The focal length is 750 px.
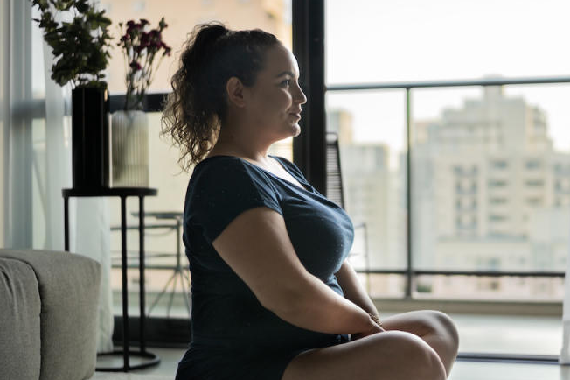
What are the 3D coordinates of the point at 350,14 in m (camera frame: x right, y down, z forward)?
(0.39, -1.04, 4.48)

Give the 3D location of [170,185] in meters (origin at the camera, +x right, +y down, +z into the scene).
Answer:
(-0.46, -0.02, 3.05)

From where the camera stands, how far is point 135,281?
3.14m

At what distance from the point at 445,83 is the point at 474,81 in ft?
0.50

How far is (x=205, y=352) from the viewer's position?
1.56m

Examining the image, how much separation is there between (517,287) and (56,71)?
104 inches

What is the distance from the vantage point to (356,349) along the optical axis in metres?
1.45

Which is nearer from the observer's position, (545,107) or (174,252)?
(174,252)

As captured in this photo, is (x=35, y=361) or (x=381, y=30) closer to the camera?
(x=35, y=361)

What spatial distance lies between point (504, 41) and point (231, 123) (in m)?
3.13

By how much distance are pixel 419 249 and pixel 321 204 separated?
2615 millimetres

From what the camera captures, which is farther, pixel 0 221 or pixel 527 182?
pixel 527 182

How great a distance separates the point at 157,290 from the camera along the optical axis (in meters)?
3.22

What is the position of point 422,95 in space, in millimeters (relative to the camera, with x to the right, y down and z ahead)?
(758, -518, 4118)

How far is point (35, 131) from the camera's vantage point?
117 inches

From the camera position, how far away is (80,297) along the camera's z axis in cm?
227

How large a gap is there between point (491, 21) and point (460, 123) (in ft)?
2.29

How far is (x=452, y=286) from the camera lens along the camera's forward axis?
4096 millimetres

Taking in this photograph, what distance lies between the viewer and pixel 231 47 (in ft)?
5.43

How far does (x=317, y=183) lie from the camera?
2.82m

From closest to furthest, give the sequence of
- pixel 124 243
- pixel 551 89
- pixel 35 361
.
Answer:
pixel 35 361 → pixel 124 243 → pixel 551 89

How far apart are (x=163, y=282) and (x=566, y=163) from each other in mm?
2274

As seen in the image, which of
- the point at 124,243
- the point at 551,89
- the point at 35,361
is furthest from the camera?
the point at 551,89
